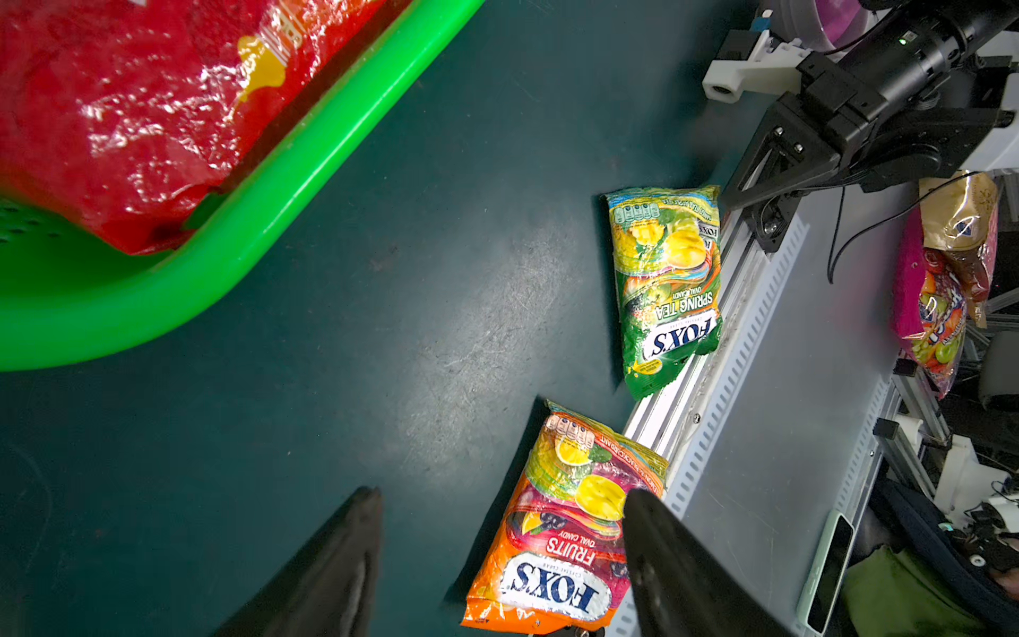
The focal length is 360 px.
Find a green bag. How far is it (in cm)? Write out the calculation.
Pixel: (666, 253)
Endpoints: (661, 188), (681, 368)
Size in the image = √((681 − 661)² + (368 − 188)²) = 181 px
Real size ≈ 15.2 cm
Distance from the camera = focal length × real size / size in the image = 360 × 15.2 / 181 = 30.2 cm
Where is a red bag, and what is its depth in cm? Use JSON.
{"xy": [146, 89], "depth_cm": 10.4}
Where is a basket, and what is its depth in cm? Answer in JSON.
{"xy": [86, 299], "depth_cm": 10.3}
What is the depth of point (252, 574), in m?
0.206
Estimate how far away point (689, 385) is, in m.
0.372
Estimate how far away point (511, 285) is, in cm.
27.0
